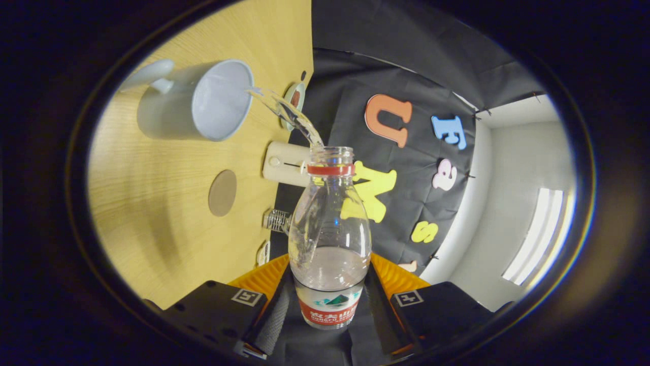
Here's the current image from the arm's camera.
Prompt: Depth-wise, which is further back, the round brown coaster or point <393, 217>?
Response: point <393, 217>

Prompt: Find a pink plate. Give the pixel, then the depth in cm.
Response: pink plate not visible

